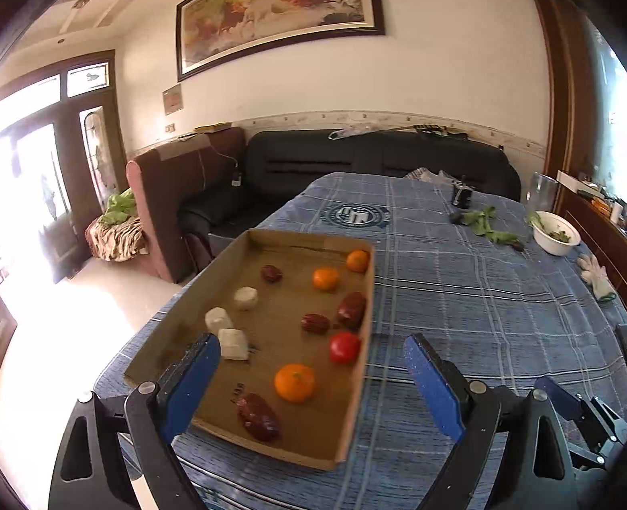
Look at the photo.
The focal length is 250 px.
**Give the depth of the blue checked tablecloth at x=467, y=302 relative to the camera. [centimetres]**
29.3 centimetres

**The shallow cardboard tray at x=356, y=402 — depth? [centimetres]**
16.0 centimetres

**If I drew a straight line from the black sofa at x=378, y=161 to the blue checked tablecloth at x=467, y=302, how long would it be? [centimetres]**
124.4 centimetres

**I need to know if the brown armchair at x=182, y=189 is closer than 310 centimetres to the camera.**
yes

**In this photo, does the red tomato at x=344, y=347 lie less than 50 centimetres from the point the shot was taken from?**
yes

